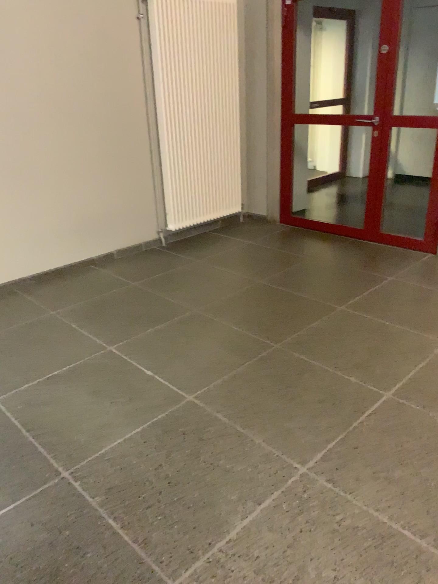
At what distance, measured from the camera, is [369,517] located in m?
1.70

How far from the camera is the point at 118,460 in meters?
2.01

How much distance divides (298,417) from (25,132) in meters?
2.83

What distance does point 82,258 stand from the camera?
4.18 metres

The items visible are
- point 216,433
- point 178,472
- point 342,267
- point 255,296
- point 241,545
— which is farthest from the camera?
point 342,267

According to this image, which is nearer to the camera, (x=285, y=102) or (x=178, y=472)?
(x=178, y=472)

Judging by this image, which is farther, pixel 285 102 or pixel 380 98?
pixel 285 102

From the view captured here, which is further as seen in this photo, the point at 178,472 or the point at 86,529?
the point at 178,472

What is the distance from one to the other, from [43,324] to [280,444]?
1861 millimetres

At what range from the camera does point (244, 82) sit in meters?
4.73

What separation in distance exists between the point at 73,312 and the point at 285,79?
2.95 metres

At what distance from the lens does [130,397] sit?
7.96ft

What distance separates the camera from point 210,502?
1805mm

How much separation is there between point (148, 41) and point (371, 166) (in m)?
2.14

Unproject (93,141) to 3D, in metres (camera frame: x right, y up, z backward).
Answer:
(-1.02, 1.18, -3.97)

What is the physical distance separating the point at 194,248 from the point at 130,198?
73 cm

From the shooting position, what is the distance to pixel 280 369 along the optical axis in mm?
2604

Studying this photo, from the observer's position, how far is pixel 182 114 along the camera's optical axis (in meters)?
4.41

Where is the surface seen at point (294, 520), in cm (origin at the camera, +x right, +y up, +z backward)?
(27, -83, -171)

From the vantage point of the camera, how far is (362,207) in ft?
15.8

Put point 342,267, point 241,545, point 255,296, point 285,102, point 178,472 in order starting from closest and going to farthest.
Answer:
point 241,545 → point 178,472 → point 255,296 → point 342,267 → point 285,102

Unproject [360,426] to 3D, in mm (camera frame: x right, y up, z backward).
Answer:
(631, -625, -2145)

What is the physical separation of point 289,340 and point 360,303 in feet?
2.32
